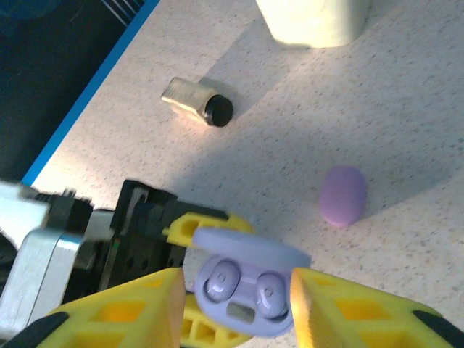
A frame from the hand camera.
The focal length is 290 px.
The distance separating the metal cylinder from the fingertips is 31.9 cm.
